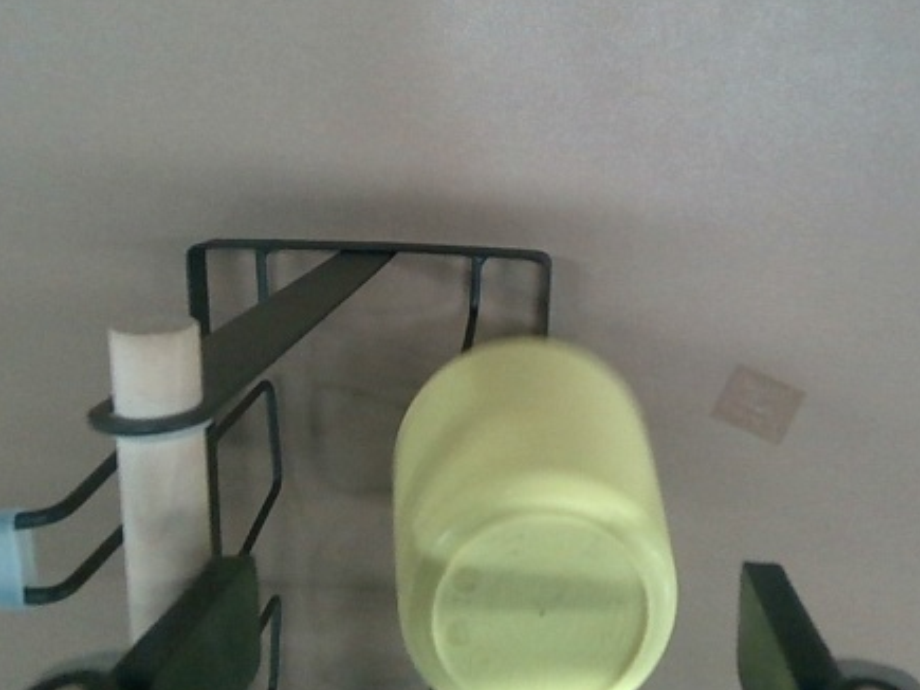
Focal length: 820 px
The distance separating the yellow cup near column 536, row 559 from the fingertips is 1.1 centimetres.
